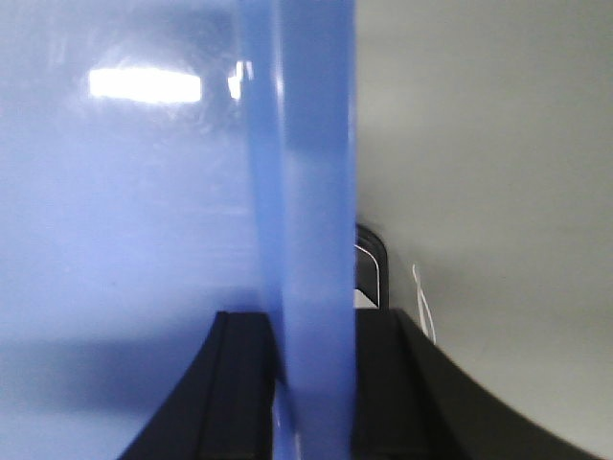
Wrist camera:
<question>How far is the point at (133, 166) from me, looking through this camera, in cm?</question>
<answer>The camera depth at the point at (133, 166) is 12.5 cm.</answer>
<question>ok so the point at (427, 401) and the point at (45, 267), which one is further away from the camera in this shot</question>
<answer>Between the point at (427, 401) and the point at (45, 267), the greater distance from the camera belongs to the point at (45, 267).</answer>
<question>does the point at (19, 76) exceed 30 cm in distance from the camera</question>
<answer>nope</answer>
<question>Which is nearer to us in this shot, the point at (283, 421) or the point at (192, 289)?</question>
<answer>Of the point at (283, 421) and the point at (192, 289), nearest the camera position is the point at (283, 421).</answer>
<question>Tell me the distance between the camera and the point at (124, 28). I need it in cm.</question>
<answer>The distance from the camera to the point at (124, 28) comes out to 11.6 cm.</answer>
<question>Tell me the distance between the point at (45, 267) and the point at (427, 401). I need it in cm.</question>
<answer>The distance separating the point at (45, 267) and the point at (427, 401) is roughly 10.9 cm.</answer>
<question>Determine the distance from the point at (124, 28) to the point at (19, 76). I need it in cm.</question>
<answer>Going straight from the point at (124, 28) to the point at (19, 76) covers 3.0 cm.</answer>
